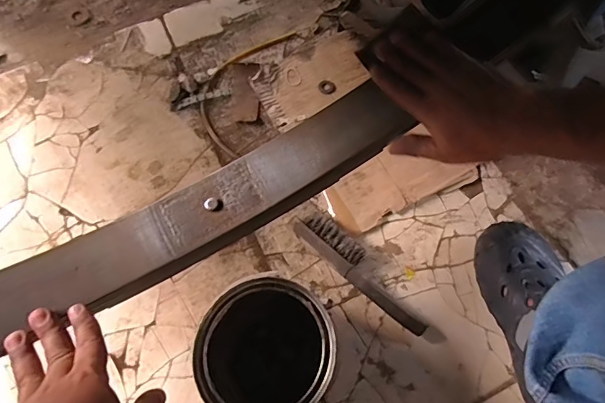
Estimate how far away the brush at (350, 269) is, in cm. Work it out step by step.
Edge pixels: (304, 218), (428, 329)
Physical size parallel to the image plane ~ 24.0 cm
Size in pixels = sqrt((428 - 304)**2 + (329 - 218)**2) = 166 px
Focal length ~ 440 px
Distance = focal length * physical size / size in pixels = 440 * 24.0 / 166 = 63.6 cm
